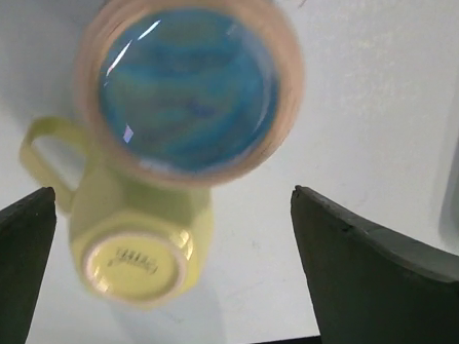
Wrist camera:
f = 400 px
Q1. Would shoving the yellow mug at (139, 233) leftward bring it closer to the middle of the picture?
A1. No

Q2. If the goal is to get the yellow mug at (139, 233) farther from the photo's vertical midline, should I tap its right or left side?
A2. Right

